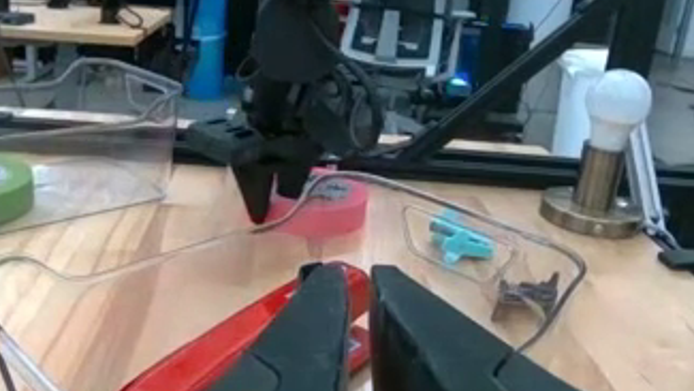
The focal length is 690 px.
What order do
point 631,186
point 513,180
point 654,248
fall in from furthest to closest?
1. point 513,180
2. point 631,186
3. point 654,248

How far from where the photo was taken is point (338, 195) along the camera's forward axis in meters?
0.64

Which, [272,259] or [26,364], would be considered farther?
[272,259]

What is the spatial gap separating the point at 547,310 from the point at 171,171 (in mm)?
398

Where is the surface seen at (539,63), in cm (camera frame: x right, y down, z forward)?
(20.3, -14.1, 74.9)

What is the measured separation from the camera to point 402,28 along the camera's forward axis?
11.297ft

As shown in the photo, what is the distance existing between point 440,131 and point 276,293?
0.44 m

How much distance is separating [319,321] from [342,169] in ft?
2.28

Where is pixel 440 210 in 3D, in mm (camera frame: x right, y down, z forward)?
(92, 15, 701)

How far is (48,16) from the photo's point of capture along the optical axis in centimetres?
204.7

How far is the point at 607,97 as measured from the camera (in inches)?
26.05

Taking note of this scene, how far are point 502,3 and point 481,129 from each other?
3012mm

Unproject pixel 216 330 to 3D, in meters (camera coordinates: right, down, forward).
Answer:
(-0.066, 0.068, 0.346)

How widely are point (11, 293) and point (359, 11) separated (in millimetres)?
3095

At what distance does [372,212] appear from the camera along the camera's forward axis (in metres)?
0.67

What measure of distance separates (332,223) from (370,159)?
18.7cm

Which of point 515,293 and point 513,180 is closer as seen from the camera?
point 515,293

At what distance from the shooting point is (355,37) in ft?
11.24

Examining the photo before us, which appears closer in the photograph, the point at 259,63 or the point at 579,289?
the point at 259,63

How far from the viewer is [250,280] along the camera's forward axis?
0.52 meters

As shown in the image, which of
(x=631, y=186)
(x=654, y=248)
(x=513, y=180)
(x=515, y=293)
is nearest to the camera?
(x=515, y=293)

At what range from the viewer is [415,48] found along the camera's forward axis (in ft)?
11.45

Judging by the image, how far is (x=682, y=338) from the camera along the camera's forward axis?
0.51 m
